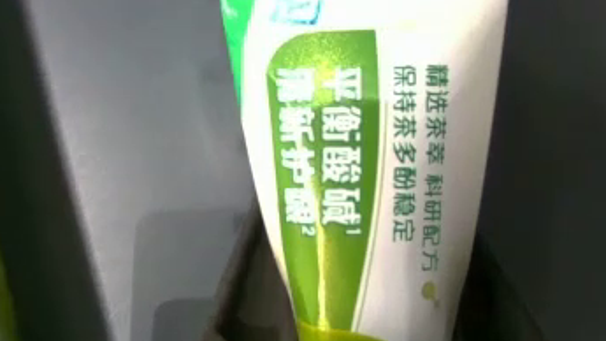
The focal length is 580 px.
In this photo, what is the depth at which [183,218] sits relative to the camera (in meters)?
0.145

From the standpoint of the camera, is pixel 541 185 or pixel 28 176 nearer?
pixel 28 176

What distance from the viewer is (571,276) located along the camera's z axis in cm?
17.3

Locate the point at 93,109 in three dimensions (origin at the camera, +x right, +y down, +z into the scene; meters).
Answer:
(-0.050, -0.015, 0.142)

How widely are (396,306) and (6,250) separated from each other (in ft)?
0.334

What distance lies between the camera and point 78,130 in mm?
140

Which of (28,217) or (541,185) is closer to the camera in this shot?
(28,217)

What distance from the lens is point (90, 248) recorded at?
0.139m

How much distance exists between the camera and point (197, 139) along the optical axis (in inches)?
5.81

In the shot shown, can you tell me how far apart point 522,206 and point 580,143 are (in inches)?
1.13

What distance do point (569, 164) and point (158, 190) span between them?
12.1cm

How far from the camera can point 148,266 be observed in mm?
142

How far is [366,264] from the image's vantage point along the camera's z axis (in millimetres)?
69

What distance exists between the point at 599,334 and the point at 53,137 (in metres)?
0.162

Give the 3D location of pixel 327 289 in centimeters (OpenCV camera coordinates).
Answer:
(0.3, 1.5, 7.1)

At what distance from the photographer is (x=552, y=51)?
179mm
